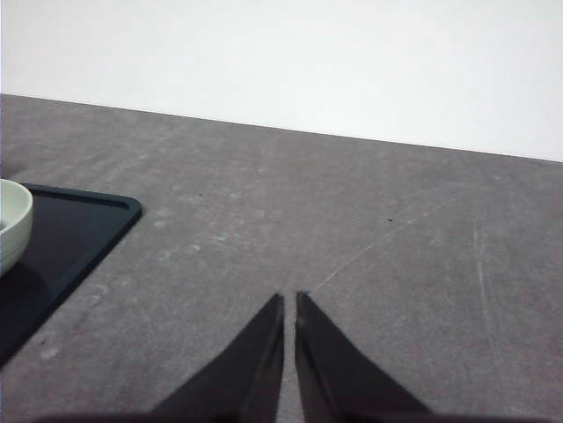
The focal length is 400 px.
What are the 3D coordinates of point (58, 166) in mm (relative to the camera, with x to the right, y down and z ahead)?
(-295, -57, 512)

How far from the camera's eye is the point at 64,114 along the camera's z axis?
0.696 metres

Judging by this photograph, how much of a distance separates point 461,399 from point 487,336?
0.072 meters

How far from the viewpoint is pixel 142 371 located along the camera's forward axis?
0.259 meters

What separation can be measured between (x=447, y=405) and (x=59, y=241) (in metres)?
0.345

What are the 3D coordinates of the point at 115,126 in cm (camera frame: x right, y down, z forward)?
(-28.8, -13.9, 66.4)

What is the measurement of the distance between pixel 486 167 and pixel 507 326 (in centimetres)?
38.9

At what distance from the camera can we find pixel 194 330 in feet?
0.958

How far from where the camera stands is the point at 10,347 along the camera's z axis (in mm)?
258

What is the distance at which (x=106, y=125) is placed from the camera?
664 mm

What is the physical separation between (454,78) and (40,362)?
26.37 inches

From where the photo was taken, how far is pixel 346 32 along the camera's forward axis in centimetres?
64.7

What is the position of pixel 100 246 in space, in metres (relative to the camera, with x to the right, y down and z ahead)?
(-0.169, 0.032, 0.358)

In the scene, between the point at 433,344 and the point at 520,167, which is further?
the point at 520,167

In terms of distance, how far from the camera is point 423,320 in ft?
1.056

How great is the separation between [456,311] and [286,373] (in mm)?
159

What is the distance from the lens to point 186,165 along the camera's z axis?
0.549 meters

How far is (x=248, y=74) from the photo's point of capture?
69.8 centimetres

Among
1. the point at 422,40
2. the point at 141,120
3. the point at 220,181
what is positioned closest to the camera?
the point at 220,181

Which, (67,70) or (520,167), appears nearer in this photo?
(520,167)

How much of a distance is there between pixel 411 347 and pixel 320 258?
0.120 m

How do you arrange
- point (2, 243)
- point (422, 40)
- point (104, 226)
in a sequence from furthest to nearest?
point (422, 40)
point (104, 226)
point (2, 243)

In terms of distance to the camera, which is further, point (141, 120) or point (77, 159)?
point (141, 120)
